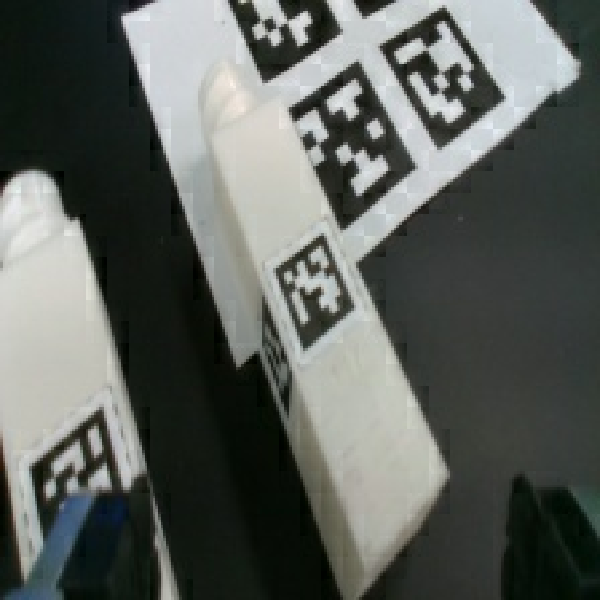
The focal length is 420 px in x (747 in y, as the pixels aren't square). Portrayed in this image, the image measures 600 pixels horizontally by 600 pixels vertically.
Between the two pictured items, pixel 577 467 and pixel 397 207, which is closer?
pixel 577 467

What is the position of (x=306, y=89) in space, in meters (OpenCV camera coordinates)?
(0.001, -0.057, 0.210)

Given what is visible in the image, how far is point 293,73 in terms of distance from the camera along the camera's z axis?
0.699 feet

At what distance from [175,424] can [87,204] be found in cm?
7.0

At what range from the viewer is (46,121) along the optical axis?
190mm

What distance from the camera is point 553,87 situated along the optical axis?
0.226 m

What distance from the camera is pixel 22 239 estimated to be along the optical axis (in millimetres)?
139

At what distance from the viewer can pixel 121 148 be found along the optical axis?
0.189 m

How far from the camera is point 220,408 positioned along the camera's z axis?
0.154 meters

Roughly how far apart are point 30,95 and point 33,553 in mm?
137

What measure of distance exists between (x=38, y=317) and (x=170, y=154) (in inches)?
3.02

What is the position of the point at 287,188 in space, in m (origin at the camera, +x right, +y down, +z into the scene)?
(-0.006, -0.021, 0.151)

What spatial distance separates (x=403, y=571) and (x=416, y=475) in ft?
0.103

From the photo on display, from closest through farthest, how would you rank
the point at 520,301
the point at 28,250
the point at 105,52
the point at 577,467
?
the point at 28,250 → the point at 577,467 → the point at 520,301 → the point at 105,52

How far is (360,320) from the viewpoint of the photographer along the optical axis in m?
0.136

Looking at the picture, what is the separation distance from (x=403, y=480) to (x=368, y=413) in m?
0.014

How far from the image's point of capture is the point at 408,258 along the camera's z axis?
18.2cm

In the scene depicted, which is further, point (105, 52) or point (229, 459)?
point (105, 52)

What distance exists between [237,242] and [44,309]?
6.1 centimetres

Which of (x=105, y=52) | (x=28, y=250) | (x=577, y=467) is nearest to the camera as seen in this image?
(x=28, y=250)

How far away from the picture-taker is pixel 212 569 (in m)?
0.137

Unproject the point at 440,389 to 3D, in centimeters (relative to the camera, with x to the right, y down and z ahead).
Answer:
(5.3, 2.1, 16.4)

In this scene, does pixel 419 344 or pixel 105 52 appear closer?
pixel 419 344
